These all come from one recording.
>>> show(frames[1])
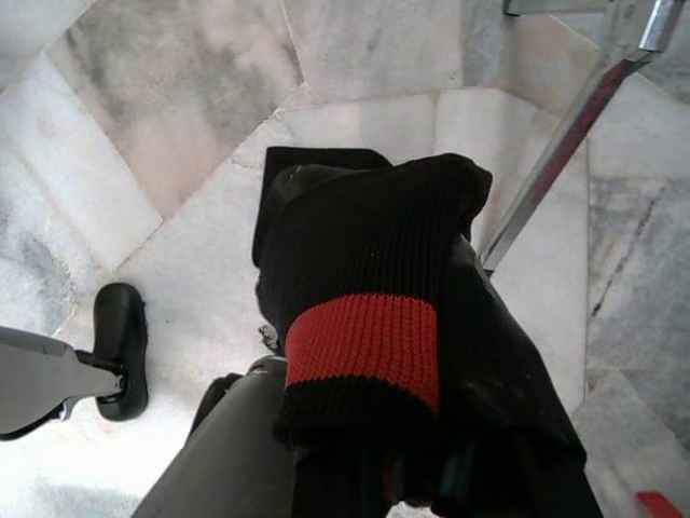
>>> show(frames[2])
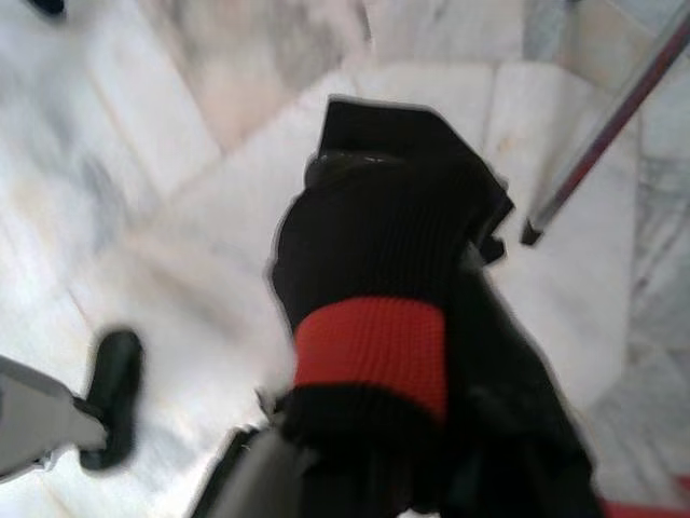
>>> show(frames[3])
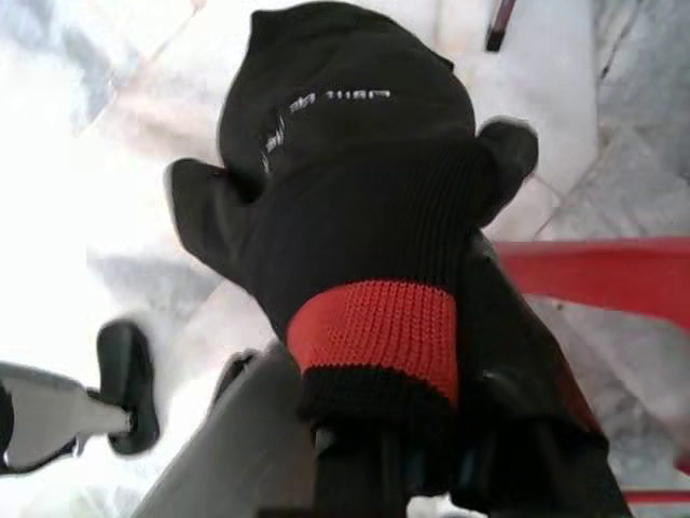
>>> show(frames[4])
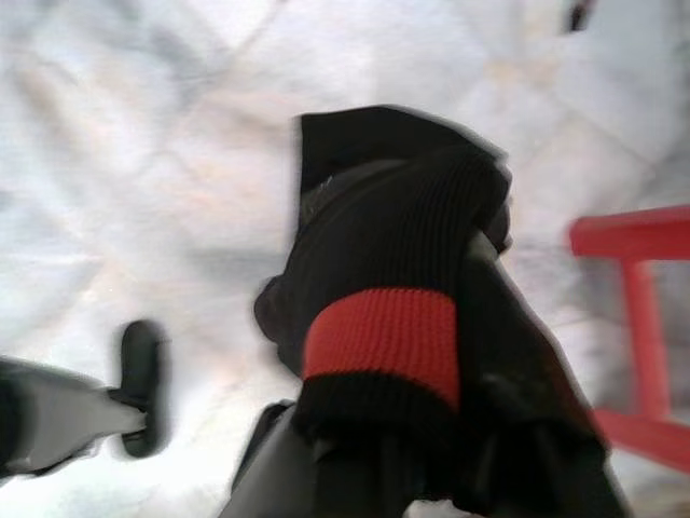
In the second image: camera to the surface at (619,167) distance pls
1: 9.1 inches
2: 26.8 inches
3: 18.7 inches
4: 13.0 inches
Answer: 2
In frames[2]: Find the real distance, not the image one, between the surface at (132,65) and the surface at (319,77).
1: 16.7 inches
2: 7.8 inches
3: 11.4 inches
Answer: 3
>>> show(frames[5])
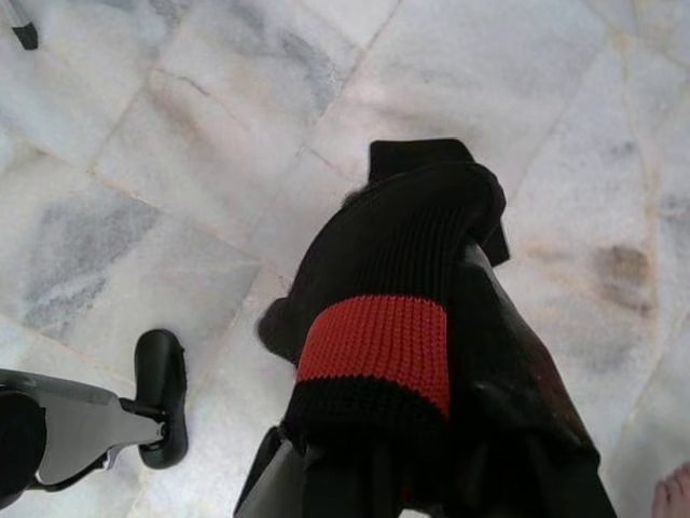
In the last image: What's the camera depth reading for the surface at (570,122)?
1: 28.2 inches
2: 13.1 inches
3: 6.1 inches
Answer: 1
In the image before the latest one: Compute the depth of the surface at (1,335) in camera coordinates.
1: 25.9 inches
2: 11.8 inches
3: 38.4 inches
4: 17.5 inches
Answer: 1
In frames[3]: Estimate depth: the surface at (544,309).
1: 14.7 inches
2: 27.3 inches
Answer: 2
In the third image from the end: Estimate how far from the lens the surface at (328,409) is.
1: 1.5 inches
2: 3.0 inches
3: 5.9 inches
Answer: 2
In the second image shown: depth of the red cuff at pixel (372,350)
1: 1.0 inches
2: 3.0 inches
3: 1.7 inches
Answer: 2
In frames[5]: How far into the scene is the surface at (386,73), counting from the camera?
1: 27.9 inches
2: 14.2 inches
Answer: 1
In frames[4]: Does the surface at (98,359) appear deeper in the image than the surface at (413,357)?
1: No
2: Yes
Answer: 2
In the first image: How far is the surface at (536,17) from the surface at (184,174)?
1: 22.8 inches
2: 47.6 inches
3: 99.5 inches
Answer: 1
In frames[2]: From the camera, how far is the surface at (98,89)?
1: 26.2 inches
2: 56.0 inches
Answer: 1
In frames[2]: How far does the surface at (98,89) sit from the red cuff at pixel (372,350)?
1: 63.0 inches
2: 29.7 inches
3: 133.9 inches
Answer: 2
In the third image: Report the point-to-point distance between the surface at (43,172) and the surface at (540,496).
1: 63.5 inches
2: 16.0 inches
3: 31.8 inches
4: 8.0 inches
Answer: 3
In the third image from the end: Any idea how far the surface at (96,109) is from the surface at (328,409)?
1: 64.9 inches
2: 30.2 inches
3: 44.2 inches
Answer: 2
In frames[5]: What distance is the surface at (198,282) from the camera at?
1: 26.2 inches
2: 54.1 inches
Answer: 1
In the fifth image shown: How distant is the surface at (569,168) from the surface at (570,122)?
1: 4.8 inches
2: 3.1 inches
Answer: 2
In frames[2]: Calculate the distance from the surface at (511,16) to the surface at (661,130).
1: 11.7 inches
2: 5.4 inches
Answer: 1
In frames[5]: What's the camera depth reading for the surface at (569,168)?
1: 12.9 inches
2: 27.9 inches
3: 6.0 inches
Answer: 2
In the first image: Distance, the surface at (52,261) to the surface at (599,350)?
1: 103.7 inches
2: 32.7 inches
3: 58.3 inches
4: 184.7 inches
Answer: 2
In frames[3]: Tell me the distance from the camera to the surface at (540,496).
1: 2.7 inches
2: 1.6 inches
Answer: 1
